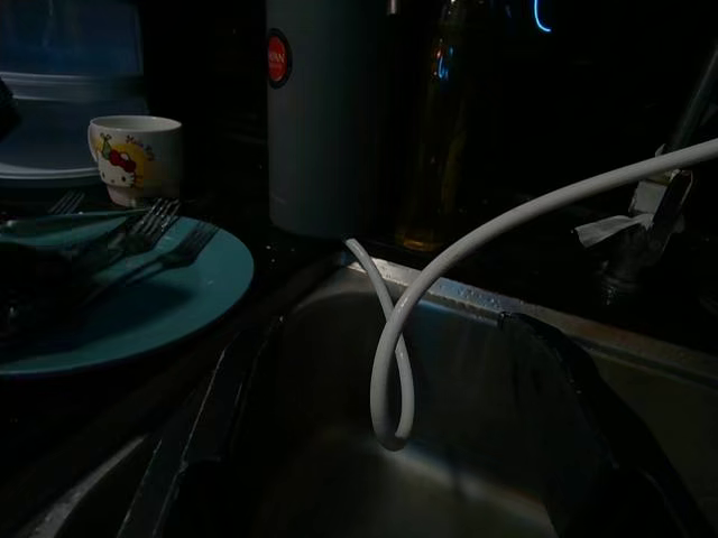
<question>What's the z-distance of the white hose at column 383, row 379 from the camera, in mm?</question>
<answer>264 millimeters</answer>
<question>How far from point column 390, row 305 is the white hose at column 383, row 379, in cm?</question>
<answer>14.8 centimeters</answer>
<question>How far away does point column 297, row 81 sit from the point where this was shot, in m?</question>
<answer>0.377 meters</answer>
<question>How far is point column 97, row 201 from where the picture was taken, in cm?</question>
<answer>46.7 centimeters</answer>
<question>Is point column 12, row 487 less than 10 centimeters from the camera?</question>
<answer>No</answer>
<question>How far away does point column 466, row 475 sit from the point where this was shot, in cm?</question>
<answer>45.0 centimeters</answer>
